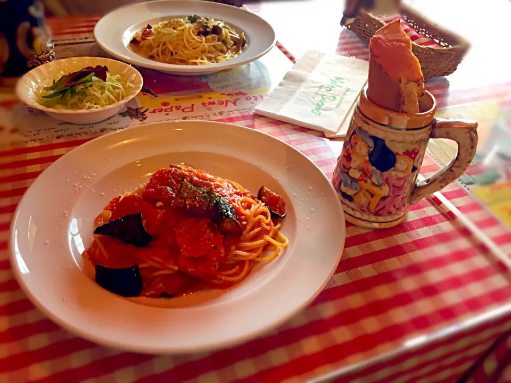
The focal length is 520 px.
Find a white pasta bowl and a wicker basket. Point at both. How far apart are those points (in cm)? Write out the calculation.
White pasta bowl: pixel (70, 66), depth ≈ 59.2 cm
Wicker basket: pixel (423, 53), depth ≈ 66.0 cm
Offset across the image ≈ 42.7 cm
Depth offset = 66.0 - 59.2 = 6.8 cm
Total distance = √(offset across the image² + depth offset²) = √(42.7² + 6.8²) = 43.2 cm
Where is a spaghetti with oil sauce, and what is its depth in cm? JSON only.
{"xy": [189, 41], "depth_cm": 72.7}
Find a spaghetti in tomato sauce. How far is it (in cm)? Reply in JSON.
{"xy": [183, 234], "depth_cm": 41.1}
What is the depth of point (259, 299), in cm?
37.3
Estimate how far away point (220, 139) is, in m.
0.512
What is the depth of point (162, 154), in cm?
49.8
